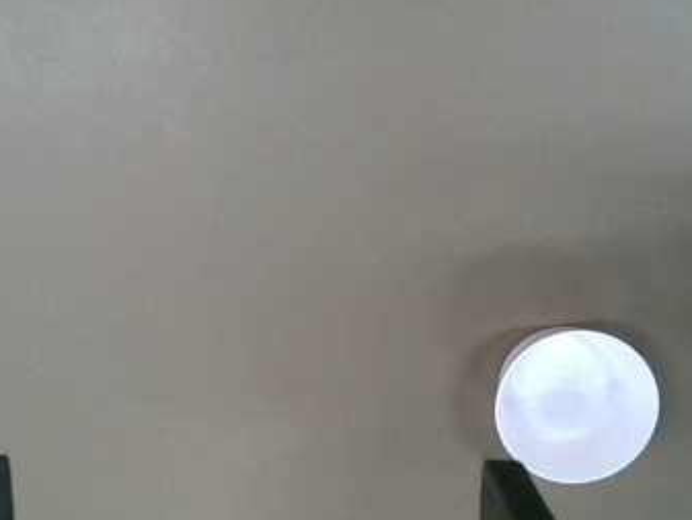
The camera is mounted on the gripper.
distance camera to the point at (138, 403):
64.0 centimeters
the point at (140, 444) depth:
64.9 centimeters
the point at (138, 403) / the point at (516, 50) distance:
40.0 centimeters
